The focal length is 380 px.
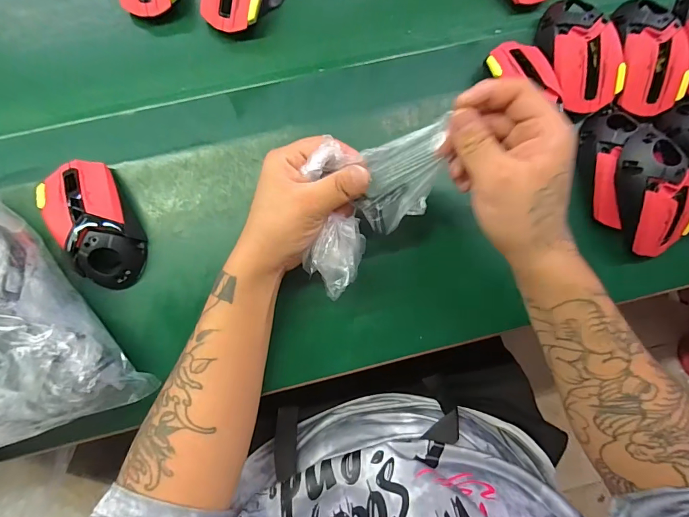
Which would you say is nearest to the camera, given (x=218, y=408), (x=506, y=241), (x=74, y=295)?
(x=506, y=241)

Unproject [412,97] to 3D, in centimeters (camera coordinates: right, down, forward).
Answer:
(6.9, -16.4, 39.3)

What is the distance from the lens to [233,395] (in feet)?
1.042

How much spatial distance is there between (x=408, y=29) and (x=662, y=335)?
1.186 metres

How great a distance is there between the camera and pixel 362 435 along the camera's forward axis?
38.6cm

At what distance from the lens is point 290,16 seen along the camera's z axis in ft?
1.306

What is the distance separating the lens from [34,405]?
0.292 metres

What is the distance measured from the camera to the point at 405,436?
0.380m

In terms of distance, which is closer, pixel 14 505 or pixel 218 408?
pixel 218 408

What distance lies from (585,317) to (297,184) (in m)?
0.239

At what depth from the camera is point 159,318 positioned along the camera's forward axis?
0.367 m

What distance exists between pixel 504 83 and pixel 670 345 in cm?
122.3

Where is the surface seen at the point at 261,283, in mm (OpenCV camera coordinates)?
(-70, 21, 322)

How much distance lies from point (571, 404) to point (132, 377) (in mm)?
378

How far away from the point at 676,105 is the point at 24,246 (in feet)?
1.983

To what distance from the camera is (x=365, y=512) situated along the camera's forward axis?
0.307m

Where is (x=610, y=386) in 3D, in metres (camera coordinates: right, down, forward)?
(0.200, 0.096, 0.290)

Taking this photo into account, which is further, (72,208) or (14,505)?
(14,505)

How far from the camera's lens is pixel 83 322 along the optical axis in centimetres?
32.4

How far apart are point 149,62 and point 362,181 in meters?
0.271

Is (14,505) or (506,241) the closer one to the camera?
(506,241)

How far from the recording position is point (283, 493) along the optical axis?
346 millimetres

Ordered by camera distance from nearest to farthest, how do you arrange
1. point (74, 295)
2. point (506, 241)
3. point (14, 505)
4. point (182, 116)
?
point (506, 241)
point (74, 295)
point (182, 116)
point (14, 505)
